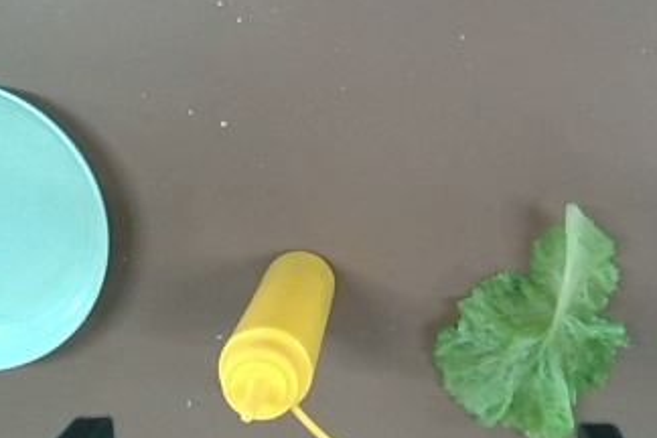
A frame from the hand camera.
Input: Suppose the lettuce is centered in the frame; which way should the camera turn to center the bottle @ <270, 353> instead, left or right?
Output: Left.
Input: After exchanging the two side halves of this picture, would the left half contain the lettuce?
Output: Yes.
